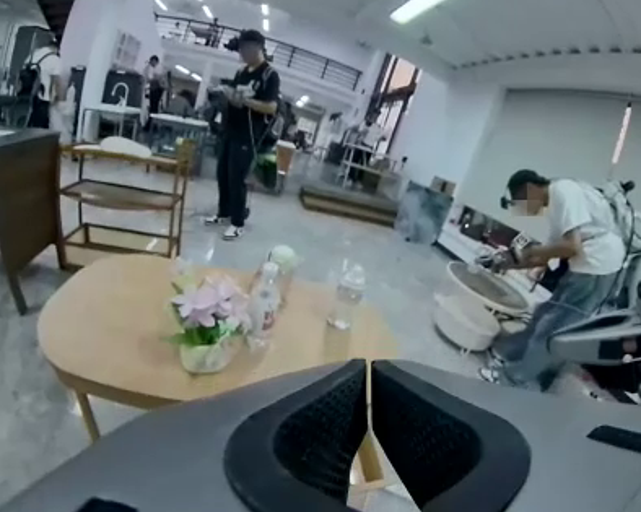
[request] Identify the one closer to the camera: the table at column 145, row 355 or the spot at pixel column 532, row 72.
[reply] table at column 145, row 355
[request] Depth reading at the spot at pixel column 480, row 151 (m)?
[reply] 2.72
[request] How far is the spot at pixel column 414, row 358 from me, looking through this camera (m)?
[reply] 1.26
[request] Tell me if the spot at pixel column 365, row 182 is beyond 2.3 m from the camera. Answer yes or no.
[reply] yes
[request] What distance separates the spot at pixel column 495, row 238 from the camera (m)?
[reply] 2.56
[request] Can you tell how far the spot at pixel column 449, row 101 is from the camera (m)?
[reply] 3.11
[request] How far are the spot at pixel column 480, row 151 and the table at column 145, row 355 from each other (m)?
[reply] 3.72
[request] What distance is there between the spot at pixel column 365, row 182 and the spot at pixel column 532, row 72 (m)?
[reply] 3.21
